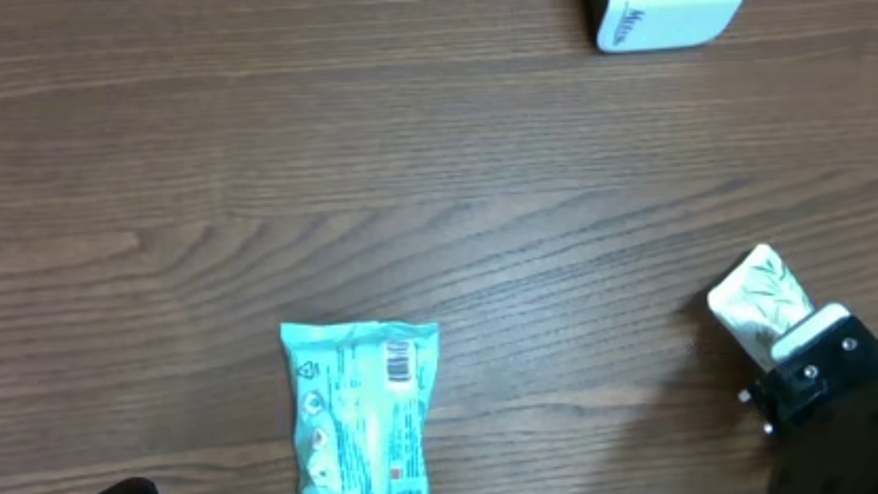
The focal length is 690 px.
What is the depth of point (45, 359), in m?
0.357
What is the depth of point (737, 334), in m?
0.391
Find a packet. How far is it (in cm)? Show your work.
Pixel: (364, 362)
Opposite edges: (296, 452), (420, 448)
Size in the image = sqrt((420 - 296)**2 + (452 - 448)**2) = 124 px
Physical size ~ 6.5 cm
Distance from the camera = focal length * physical size / size in the image = 690 * 6.5 / 124 = 36.2 cm
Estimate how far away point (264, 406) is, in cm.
37.2
